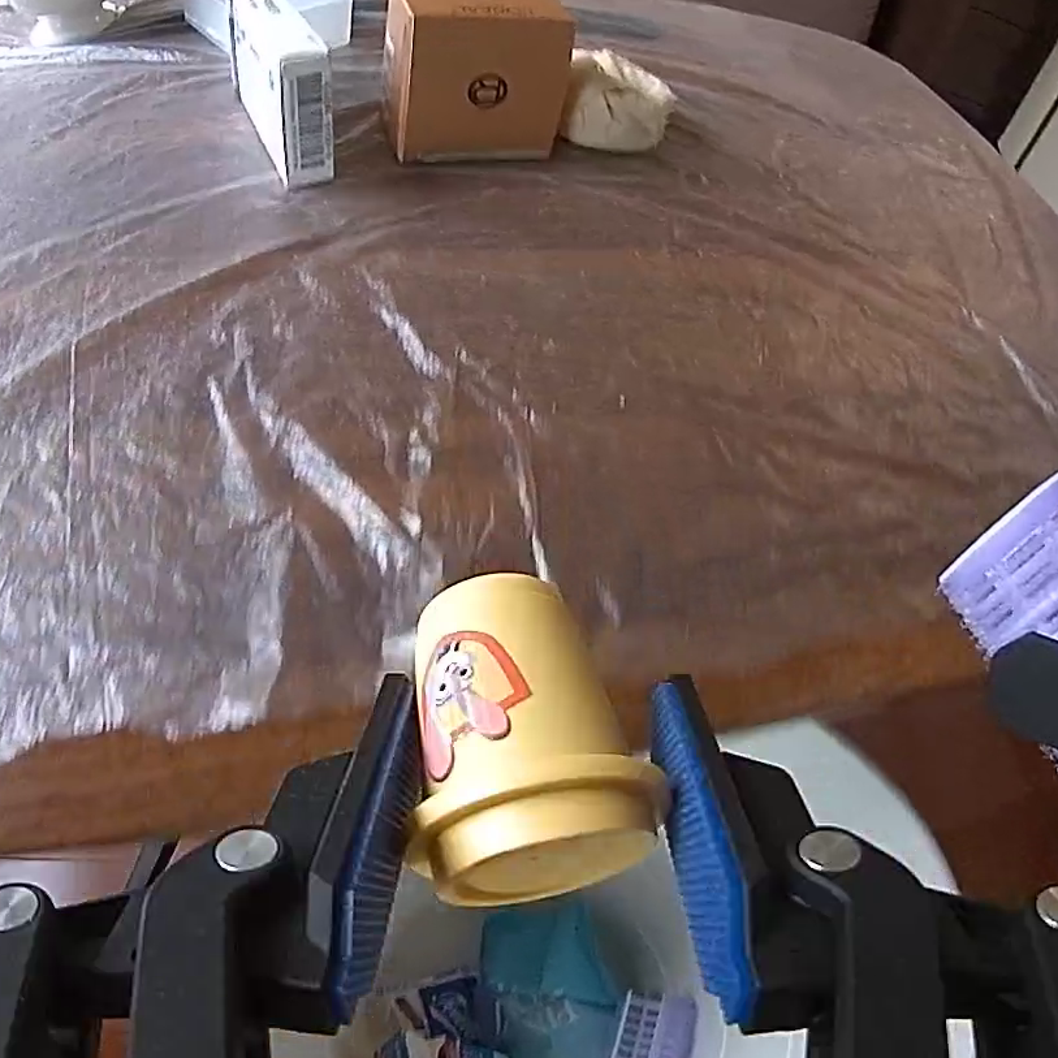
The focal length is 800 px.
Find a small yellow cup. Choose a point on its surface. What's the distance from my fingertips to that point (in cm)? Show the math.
Where the fingertips would meet: pixel (531, 725), depth ~ 13.1 cm
Small yellow cup: pixel (515, 726), depth ~ 9.8 cm
Forward = object depth - fingertip depth = 9.8 - 13.1 = -3.3 cm
Right of the fingertips ~ -0.2 cm
Down from the fingertips ~ -0.8 cm
Total distance = sqrt(forward**2 + right**2 + down**2) = sqrt((-3.3)**2 + (-0.2)**2 + (-0.8)**2) = 3.4 cm
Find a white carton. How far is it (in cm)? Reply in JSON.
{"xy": [281, 102], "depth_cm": 21.2}
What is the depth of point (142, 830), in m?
0.128
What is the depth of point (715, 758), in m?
0.097
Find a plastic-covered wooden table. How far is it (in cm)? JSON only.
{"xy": [281, 394], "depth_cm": 18.9}
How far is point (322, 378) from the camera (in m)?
0.194
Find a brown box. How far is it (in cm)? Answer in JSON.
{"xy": [476, 69], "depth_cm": 23.4}
